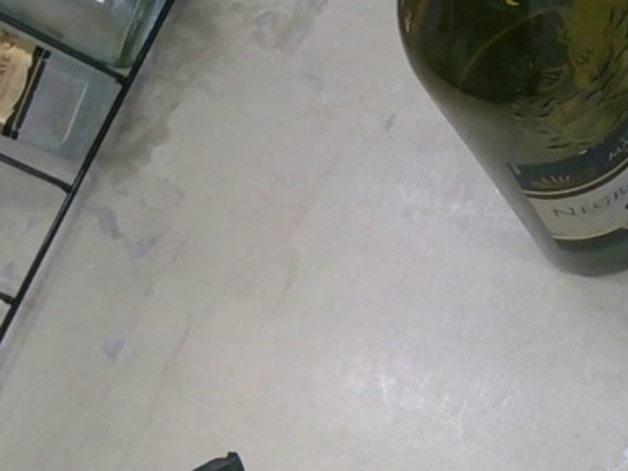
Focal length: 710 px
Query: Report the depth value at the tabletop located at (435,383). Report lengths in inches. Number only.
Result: 14.8
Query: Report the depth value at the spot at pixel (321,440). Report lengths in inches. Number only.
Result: 15.7
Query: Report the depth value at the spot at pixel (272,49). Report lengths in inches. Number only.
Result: 20.0
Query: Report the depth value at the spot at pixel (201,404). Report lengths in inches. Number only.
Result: 17.6
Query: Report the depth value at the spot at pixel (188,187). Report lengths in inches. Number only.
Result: 19.9
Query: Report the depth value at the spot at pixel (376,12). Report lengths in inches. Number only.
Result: 18.7
